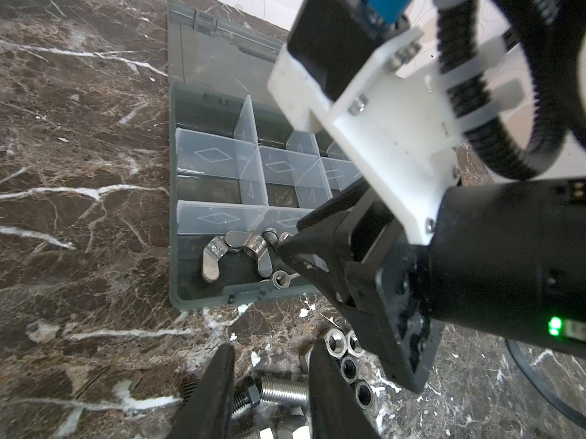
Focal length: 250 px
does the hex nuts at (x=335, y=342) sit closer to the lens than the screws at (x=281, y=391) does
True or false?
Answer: False
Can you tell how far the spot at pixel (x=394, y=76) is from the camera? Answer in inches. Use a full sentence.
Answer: The range from the camera to the spot at pixel (x=394, y=76) is 3.5 inches.
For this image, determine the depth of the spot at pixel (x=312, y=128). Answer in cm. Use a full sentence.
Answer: In camera coordinates, the spot at pixel (x=312, y=128) has a depth of 11.0 centimetres.
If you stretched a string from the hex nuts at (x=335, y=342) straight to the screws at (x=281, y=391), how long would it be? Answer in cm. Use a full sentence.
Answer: The straight-line distance between the hex nuts at (x=335, y=342) and the screws at (x=281, y=391) is 7.6 centimetres.
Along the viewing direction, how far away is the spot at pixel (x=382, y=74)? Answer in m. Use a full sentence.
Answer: Seen from the camera, the spot at pixel (x=382, y=74) lies at a depth of 0.089 metres.
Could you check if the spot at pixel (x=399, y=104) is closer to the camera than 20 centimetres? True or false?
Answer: True
